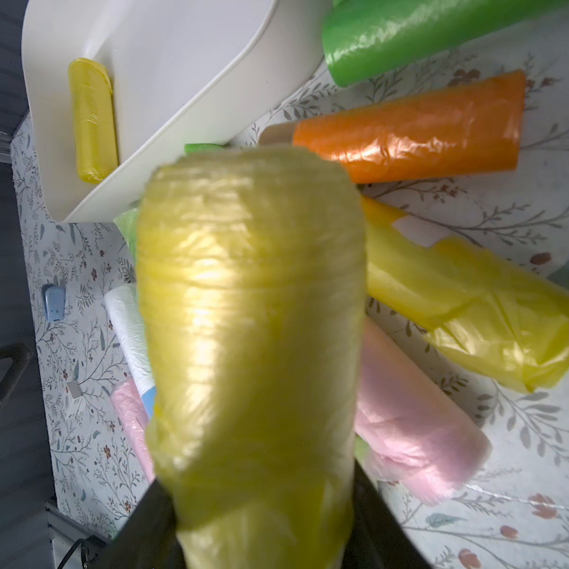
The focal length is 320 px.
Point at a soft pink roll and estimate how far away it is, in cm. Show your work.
Position in the image: (430, 447)
Edge pixels: (370, 447), (433, 383)
Span in pixels = sqrt((433 - 370)^2 + (447 - 383)^2) = 90 px
Physical span: about 4.9 cm
Depth = focal length * physical span / span in pixels = 320 * 4.9 / 90 = 17.4 cm
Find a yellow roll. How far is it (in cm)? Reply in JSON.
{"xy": [512, 326], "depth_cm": 14.0}
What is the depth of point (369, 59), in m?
0.184
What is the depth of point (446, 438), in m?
0.162
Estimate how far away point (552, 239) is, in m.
0.166
